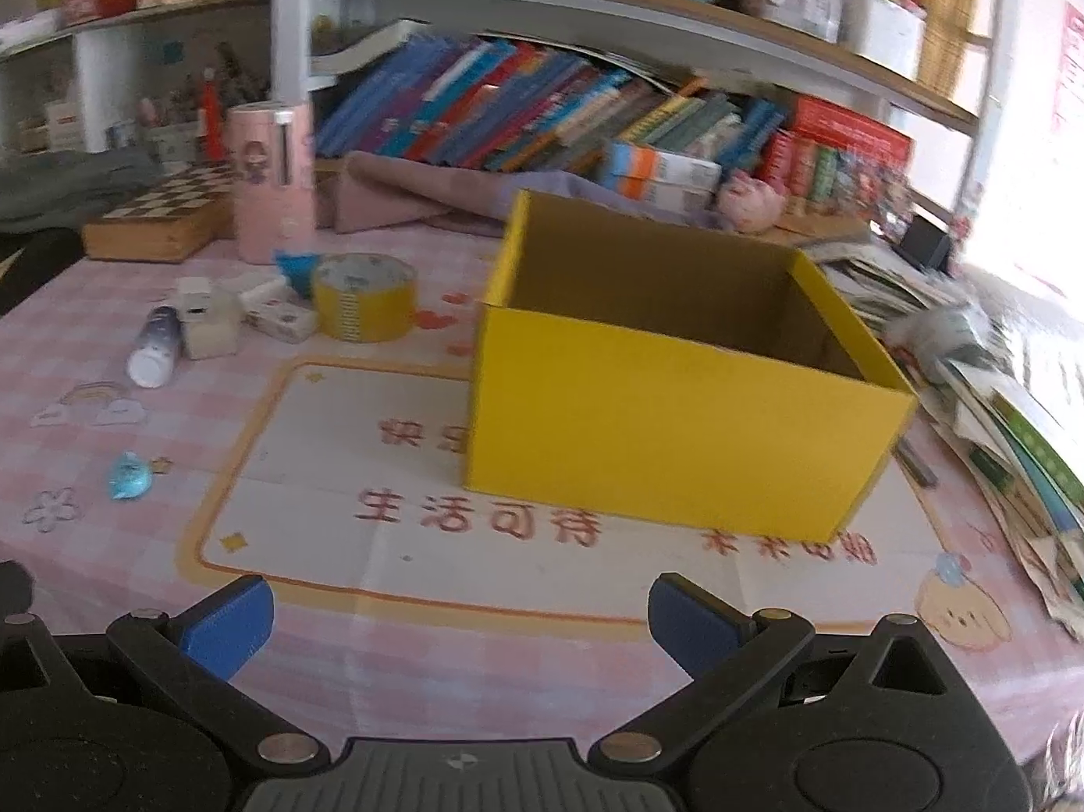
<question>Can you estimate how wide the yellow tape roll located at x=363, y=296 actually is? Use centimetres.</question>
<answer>Around 8.2cm across.</answer>
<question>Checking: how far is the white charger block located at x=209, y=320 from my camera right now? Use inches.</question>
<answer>About 16.1in.</answer>
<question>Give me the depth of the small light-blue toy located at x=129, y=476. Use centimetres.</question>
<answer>The camera is 30.4cm from the small light-blue toy located at x=129, y=476.</answer>
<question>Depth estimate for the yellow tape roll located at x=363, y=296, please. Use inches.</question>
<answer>Roughly 16.6in from the viewpoint.</answer>
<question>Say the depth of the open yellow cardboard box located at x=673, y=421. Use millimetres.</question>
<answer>I'd estimate 275mm.</answer>
